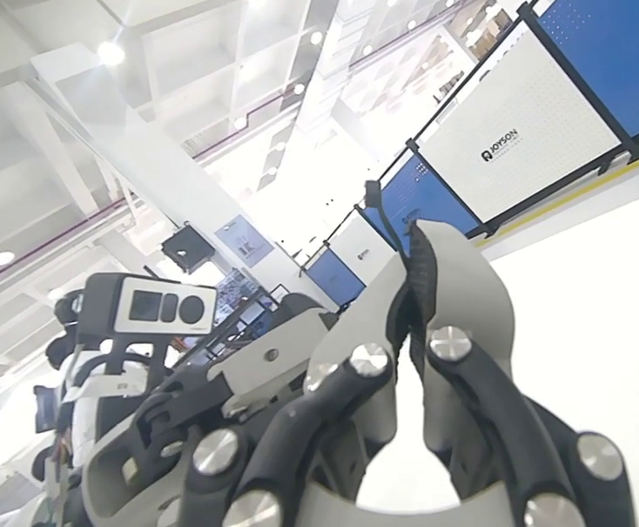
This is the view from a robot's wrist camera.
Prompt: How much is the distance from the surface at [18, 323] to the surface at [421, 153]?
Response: Looks like 7.60m.

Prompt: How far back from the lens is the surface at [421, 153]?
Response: Approximately 3.01m.

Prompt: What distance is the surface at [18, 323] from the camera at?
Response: Close to 7.83m.

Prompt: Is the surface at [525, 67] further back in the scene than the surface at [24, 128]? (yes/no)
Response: No

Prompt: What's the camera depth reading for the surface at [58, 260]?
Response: Depth: 7.28m.

